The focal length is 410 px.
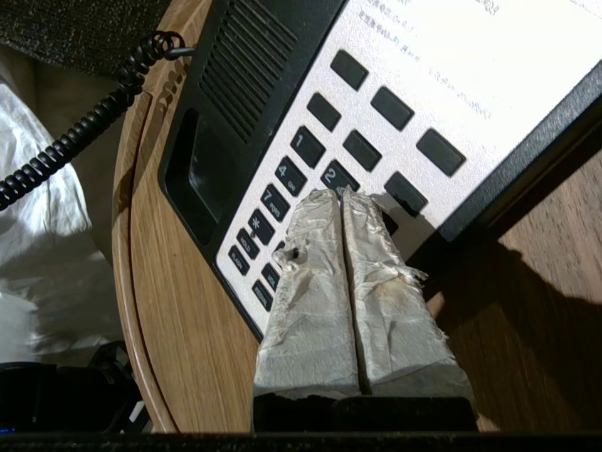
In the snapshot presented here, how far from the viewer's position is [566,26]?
0.097m

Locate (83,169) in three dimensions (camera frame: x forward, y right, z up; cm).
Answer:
(48.2, -26.1, 6.8)

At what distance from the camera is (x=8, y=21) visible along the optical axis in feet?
1.179

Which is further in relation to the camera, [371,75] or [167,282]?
[167,282]

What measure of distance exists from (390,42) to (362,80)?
0.58 inches

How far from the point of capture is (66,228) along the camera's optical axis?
1.658 ft

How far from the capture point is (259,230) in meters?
0.186

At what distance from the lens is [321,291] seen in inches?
3.52

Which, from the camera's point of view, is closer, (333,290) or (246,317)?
(333,290)

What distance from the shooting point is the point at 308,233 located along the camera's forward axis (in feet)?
0.346

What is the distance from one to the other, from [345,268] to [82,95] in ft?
1.605

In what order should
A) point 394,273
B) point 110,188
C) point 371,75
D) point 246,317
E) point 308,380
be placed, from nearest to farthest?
point 308,380
point 394,273
point 371,75
point 246,317
point 110,188

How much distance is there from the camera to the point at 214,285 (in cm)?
27.5

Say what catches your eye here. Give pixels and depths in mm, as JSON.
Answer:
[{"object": "keys", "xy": [308, 145], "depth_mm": 158}]

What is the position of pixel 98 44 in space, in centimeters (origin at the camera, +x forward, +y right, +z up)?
(42.1, -21.2, 19.0)

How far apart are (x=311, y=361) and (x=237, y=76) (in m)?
0.146

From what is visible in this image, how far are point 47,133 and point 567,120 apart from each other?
1.509 feet

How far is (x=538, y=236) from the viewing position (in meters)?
0.145
